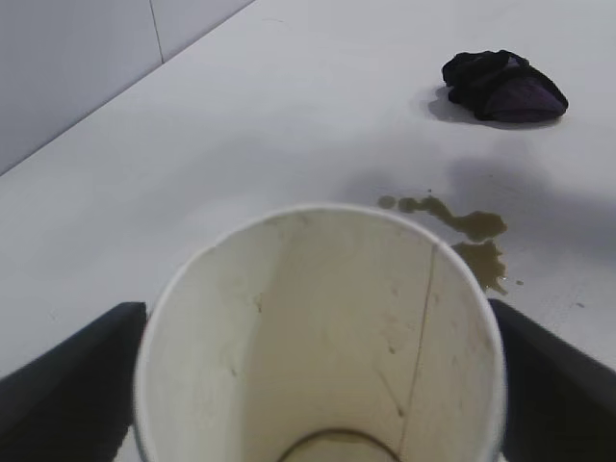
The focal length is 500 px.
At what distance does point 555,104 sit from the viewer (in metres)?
0.35

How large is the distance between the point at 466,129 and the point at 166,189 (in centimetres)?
21.8

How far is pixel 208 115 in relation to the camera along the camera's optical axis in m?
0.39

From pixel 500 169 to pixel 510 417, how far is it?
0.840 ft

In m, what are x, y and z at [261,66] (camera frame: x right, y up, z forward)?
(-0.046, 0.132, 0.438)

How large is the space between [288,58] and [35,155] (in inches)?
8.71

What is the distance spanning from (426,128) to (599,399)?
307mm

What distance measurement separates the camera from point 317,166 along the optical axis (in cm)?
34.3

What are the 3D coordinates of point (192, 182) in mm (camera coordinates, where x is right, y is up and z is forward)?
(-83, 24, 339)

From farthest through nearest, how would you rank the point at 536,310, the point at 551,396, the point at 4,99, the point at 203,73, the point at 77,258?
the point at 203,73 > the point at 4,99 > the point at 77,258 > the point at 536,310 > the point at 551,396

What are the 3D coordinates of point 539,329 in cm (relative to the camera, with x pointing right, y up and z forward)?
(4.6, -2.3, 10.2)

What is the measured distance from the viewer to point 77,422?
0.09 m

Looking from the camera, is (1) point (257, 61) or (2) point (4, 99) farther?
(1) point (257, 61)

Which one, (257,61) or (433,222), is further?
(257,61)

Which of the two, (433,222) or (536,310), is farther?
(433,222)

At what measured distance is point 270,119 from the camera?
1.256ft

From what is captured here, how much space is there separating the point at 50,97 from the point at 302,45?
21.8 centimetres

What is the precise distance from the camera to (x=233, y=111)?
0.39 metres

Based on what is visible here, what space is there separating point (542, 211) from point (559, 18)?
274 millimetres

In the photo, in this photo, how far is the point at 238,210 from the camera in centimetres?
31.9

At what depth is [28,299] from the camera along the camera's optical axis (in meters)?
0.28

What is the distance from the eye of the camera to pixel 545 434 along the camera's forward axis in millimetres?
90

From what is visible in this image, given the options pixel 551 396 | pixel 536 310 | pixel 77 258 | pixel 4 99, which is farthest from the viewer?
pixel 4 99
